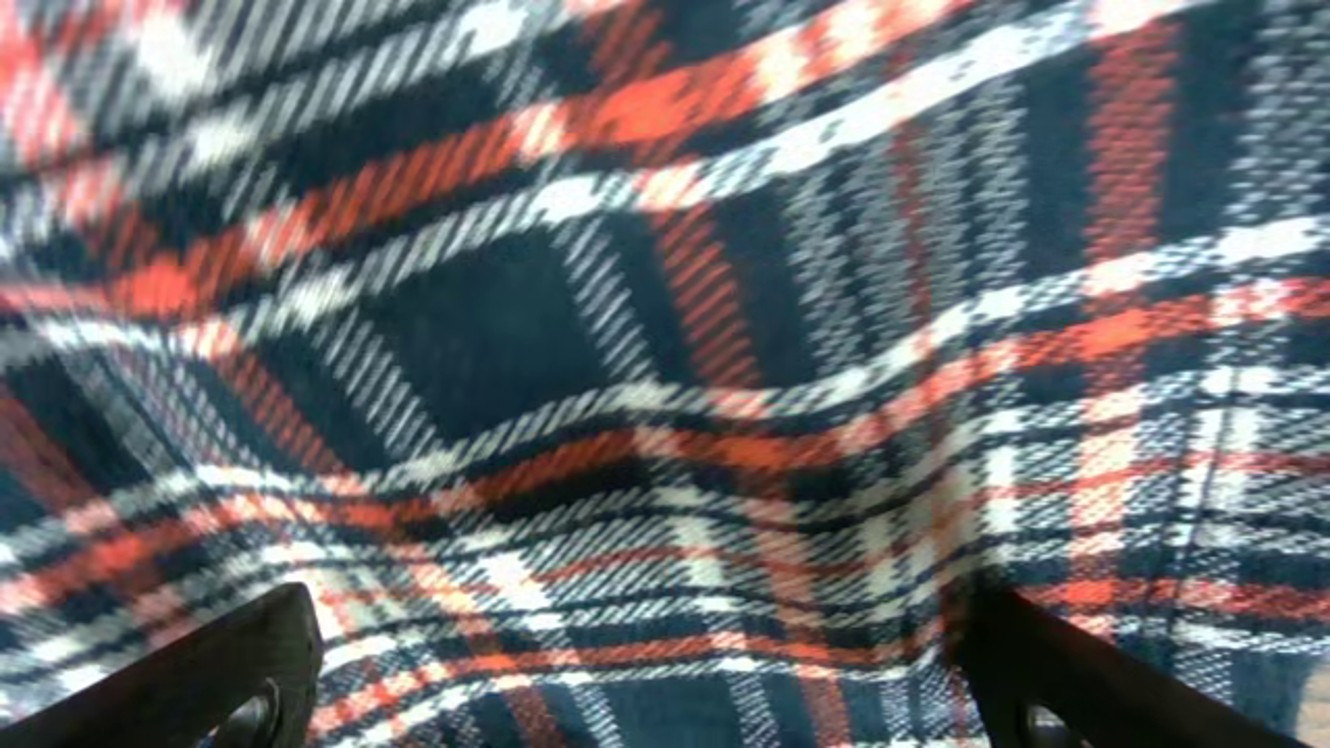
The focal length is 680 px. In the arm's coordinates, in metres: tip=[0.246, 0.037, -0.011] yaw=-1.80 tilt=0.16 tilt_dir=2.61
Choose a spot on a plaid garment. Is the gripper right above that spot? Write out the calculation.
Plaid garment: pixel (620, 329)
Where the gripper would land: (657, 615)
Gap right in the picture ≈ -0.004 m
Gap up in the picture ≈ 0.046 m
Picture right, in the arm's axes = (cos(yaw), sin(yaw)) = (cos(-1.80), sin(-1.80)) = (-0.227, -0.974)
Picture up, in the arm's axes = (-sin(yaw), cos(yaw)) = (0.974, -0.227)
Move = gap right * picture right + gap up * picture up = -0.004 * (-0.227, -0.974) + 0.046 * (0.974, -0.227) = (0.046, -0.007) m
Target = tip + move = (0.246, 0.037) + (0.046, -0.007) = (0.292, 0.030) m
Length of the move = sqrt(0.046^2 + (-0.007)^2) = 0.047 m
Lined up (within 0.02 m)? 0.047 >= 0.02, so no
